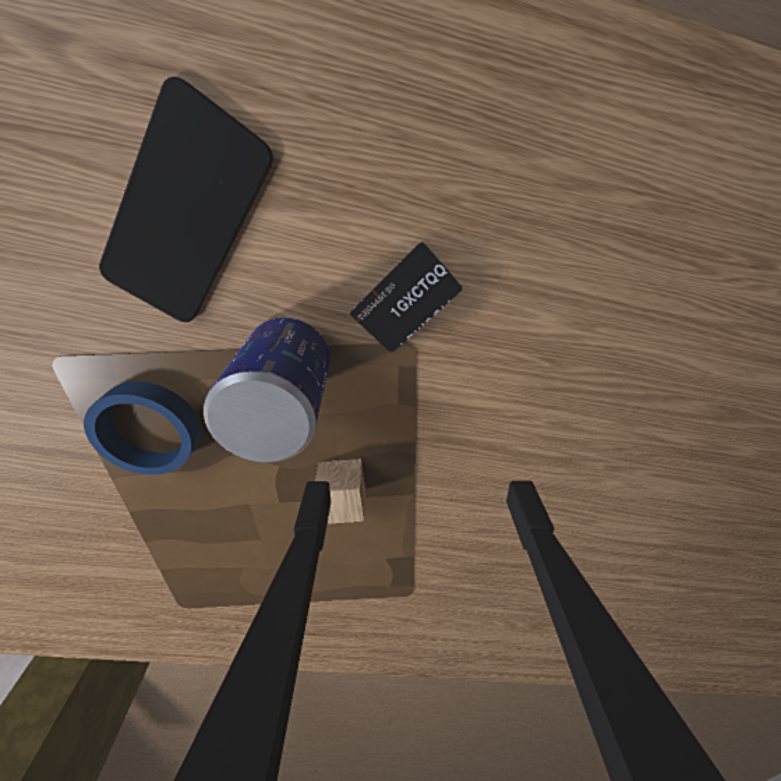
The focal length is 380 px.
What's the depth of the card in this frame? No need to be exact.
33 cm
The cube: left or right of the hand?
left
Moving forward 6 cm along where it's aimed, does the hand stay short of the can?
yes
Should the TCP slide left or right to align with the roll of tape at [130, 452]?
left
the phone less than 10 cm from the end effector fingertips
no
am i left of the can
no
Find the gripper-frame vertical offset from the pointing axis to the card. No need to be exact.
up by 1 cm
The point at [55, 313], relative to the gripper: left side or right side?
left
